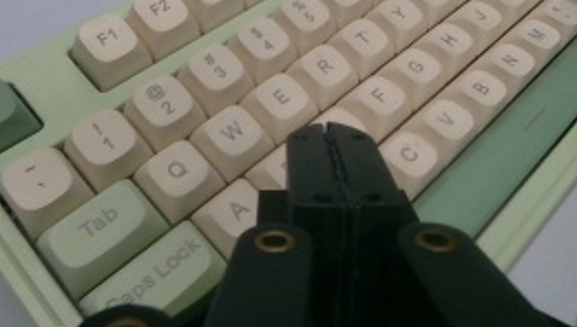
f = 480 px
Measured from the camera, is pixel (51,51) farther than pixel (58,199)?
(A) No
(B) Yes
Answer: (B)
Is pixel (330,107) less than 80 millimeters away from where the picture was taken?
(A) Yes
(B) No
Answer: (B)
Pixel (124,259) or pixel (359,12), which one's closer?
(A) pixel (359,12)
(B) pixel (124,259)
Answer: (B)
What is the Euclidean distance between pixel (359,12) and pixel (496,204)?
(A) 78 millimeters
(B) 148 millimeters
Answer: (A)
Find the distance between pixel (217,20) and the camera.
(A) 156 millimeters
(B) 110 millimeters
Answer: (A)
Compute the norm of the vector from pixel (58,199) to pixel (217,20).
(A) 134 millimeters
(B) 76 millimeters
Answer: (B)
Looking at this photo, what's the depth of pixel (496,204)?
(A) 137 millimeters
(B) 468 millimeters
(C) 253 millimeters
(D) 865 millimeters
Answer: (A)
